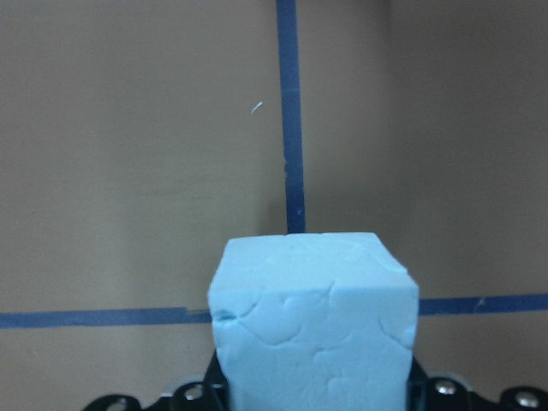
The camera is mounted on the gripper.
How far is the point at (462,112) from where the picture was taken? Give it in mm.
204 mm

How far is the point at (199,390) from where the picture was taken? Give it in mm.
107 mm

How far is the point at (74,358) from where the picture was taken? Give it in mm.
232 mm

